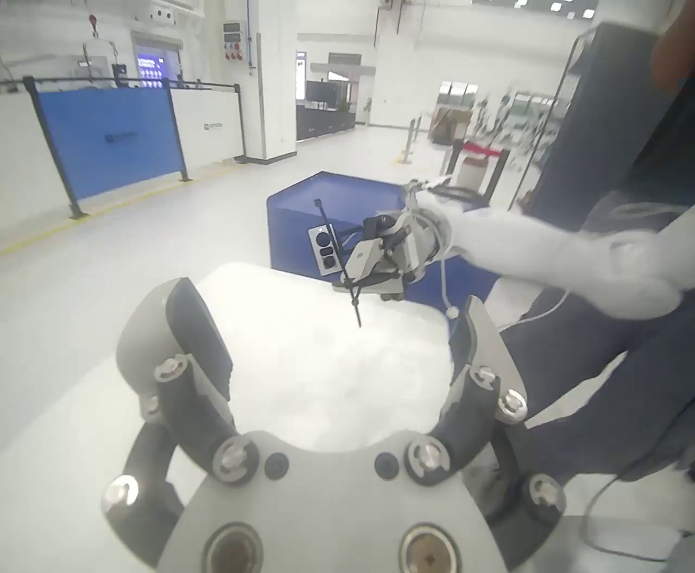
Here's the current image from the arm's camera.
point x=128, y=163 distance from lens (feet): 8.9
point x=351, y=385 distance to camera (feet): 1.5
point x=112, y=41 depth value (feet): 10.4
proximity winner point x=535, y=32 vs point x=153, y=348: point x=153, y=348
